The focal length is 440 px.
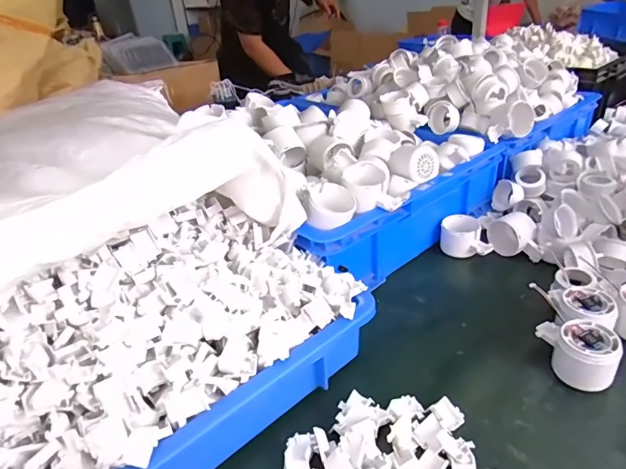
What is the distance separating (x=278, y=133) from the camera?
2.267ft

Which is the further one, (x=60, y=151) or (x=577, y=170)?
(x=577, y=170)

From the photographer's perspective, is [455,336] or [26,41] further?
[26,41]

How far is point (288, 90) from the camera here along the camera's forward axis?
154.8 cm

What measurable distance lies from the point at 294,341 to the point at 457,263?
343mm

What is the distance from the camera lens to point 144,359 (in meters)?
0.400

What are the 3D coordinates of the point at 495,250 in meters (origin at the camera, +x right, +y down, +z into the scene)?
(0.281, 0.025, 0.666)

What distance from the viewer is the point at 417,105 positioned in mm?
799

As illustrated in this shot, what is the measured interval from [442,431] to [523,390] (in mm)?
113

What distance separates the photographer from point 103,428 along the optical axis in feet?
1.158

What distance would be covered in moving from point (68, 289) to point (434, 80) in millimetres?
680

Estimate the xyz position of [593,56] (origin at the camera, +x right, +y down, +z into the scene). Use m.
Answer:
(0.691, -0.441, 1.054)

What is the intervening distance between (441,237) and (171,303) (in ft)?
1.361

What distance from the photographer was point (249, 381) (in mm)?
394

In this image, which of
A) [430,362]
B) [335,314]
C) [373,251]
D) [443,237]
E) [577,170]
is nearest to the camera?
[335,314]

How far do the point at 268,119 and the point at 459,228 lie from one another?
0.363 m

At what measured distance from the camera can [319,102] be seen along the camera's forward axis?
1095 millimetres

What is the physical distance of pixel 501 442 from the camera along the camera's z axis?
1.320 ft

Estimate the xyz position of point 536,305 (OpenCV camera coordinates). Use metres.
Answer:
(0.291, 0.093, 0.561)

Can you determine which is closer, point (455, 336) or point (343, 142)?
point (455, 336)

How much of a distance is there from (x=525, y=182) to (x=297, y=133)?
40.8 centimetres

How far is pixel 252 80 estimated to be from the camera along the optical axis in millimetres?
1935

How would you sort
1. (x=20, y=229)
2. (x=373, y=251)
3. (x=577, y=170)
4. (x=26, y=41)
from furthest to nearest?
(x=26, y=41) > (x=577, y=170) > (x=373, y=251) > (x=20, y=229)
